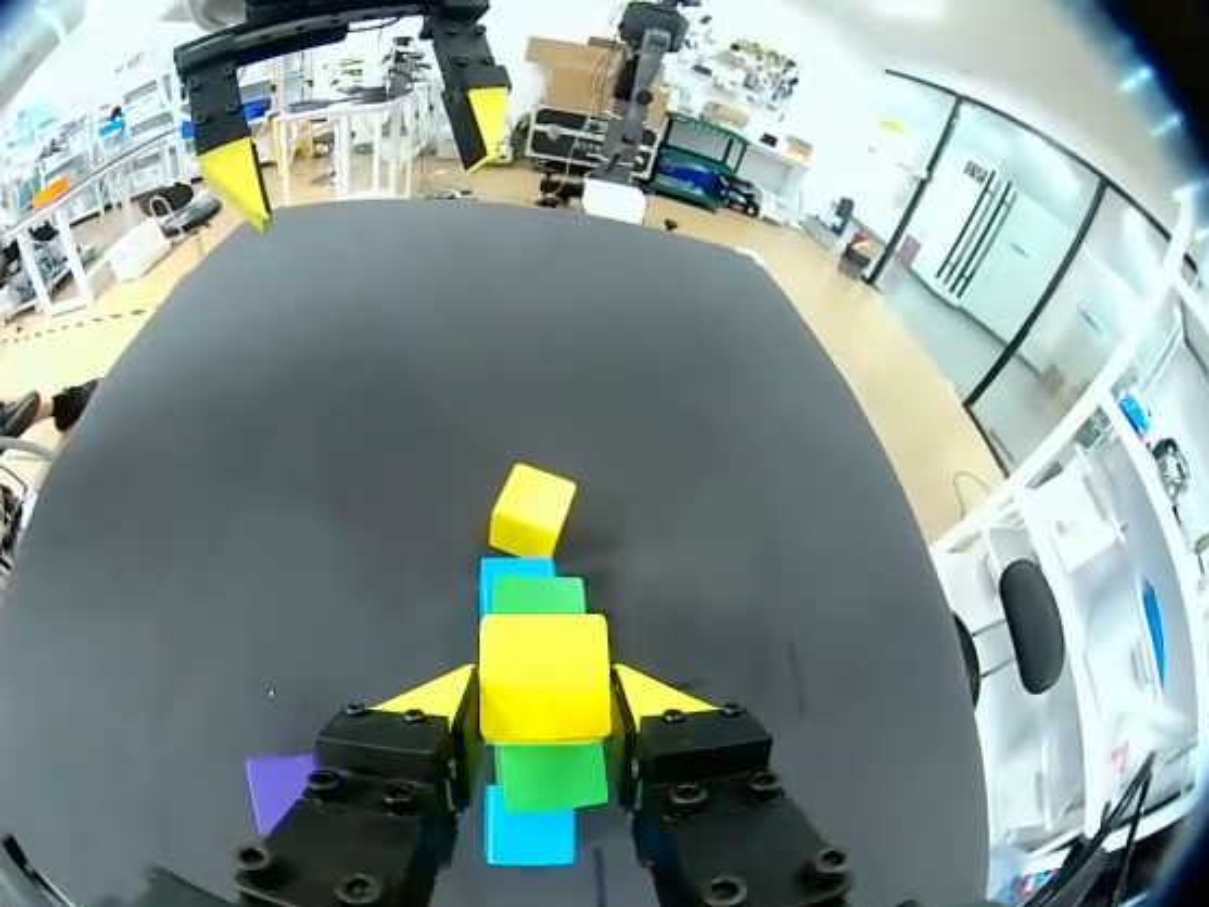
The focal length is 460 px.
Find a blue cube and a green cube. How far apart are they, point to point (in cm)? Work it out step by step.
Blue cube: pixel (539, 836), depth ≈ 12.5 cm
Green cube: pixel (519, 595), depth ≈ 14.4 cm
Difference in the image plane ≈ 8.3 cm
Depth difference = 14.4 − 12.5 = 1.9 cm
Total distance = √(difference in the image plane² + depth difference²) = √(8.3² + 1.9²) = 8.5 cm
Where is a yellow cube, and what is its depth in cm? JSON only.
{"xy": [543, 662], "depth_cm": 10.1}
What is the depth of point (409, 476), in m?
0.230
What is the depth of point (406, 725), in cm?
7.4
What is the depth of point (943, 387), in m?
2.241
